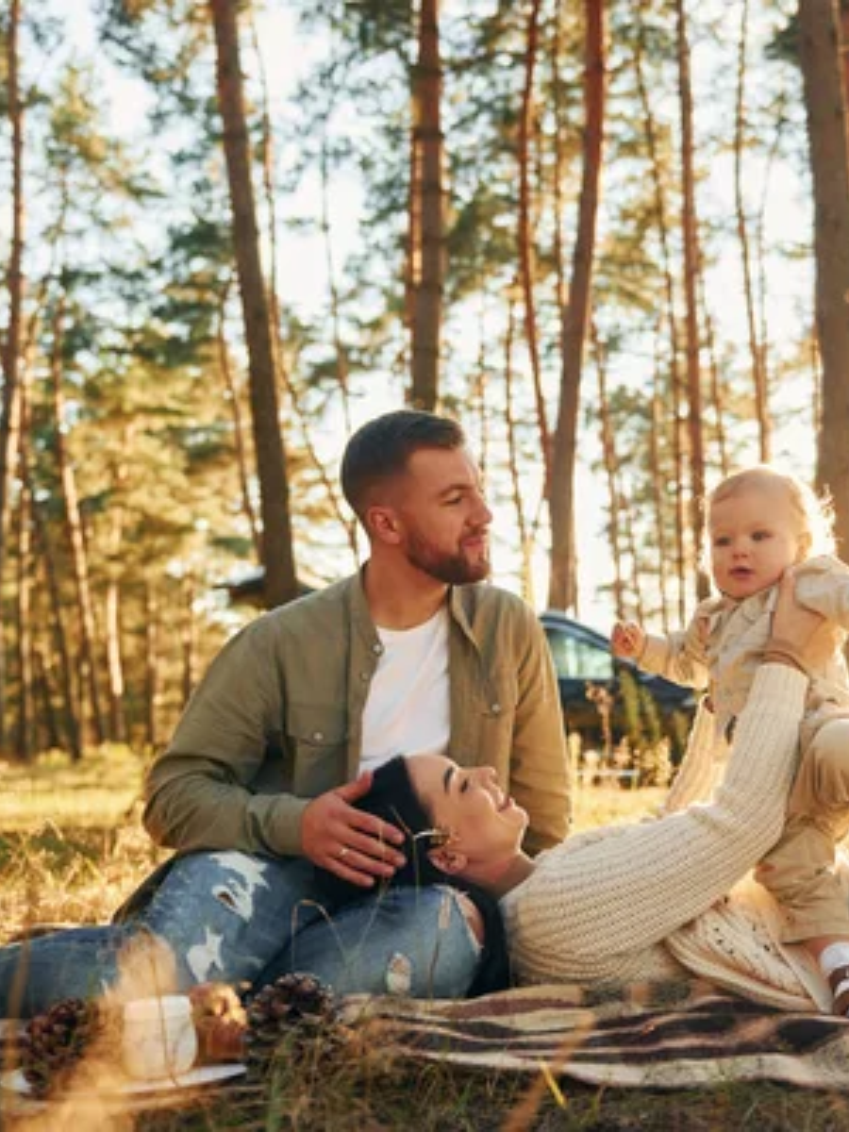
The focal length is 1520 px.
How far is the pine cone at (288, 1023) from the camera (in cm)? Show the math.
Opposite edges: (245, 1009), (341, 1009)
True span ≈ 19.2 cm
Apparent span = 341 − 245 = 96 px
Depth = focal length × true span ÷ apparent span = 1520 × 19.2 ÷ 96 = 304.0 cm
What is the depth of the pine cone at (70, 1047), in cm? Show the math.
Opposite edges: (102, 1004), (31, 1092)
True span ≈ 20.8 cm
Apparent span = √((102 − 31)² + (1092 − 1004)²) = 113 px
Depth = focal length × true span ÷ apparent span = 1520 × 20.8 ÷ 113 = 279.8 cm
